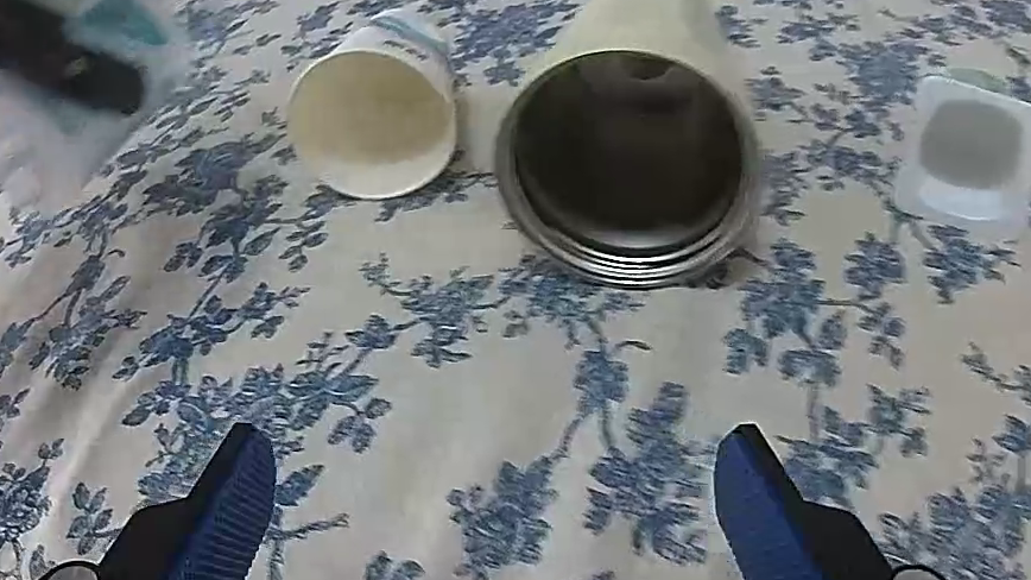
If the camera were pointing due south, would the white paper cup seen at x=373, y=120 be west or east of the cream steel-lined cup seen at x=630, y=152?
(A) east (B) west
(A)
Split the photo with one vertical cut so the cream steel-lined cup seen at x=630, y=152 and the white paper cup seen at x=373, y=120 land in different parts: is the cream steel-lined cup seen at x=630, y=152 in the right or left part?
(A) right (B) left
(A)
